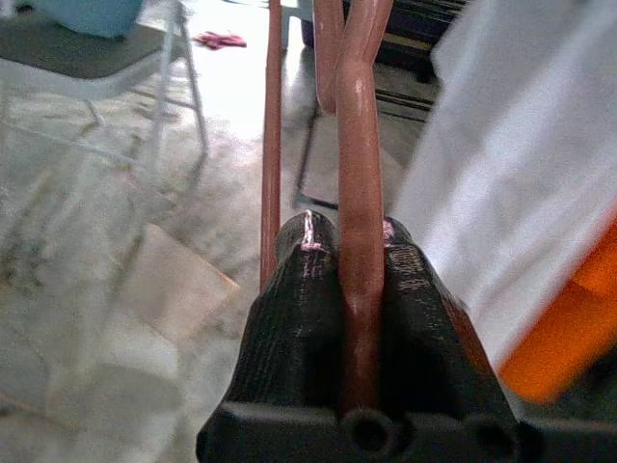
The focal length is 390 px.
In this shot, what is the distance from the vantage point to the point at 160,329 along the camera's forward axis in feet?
2.675

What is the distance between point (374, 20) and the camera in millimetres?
73

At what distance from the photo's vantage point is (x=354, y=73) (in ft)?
0.237

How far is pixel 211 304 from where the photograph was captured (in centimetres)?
86.6

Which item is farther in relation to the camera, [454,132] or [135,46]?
[135,46]

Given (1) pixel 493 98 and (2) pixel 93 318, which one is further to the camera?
(2) pixel 93 318

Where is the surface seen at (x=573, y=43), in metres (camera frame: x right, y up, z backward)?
(0.265, 0.183, -0.395)

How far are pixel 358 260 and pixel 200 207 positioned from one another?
1.043 m

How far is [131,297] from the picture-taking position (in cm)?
85.4

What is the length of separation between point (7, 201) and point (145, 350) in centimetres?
56.8

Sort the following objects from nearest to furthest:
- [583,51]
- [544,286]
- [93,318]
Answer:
[583,51] < [544,286] < [93,318]

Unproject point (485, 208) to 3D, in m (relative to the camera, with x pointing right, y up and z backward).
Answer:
(0.234, 0.022, -0.522)

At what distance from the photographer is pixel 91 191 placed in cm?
104.3

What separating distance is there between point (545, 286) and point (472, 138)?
220 millimetres

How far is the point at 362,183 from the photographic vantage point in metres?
0.067

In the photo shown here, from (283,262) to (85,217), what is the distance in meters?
1.072

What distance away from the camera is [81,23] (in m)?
0.835

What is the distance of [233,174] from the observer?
46.37 inches

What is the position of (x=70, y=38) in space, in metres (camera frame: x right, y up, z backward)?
(-0.507, 0.396, -0.826)

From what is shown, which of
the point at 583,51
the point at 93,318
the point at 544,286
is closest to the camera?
the point at 583,51

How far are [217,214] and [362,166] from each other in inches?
40.00

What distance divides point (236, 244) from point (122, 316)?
0.304 metres
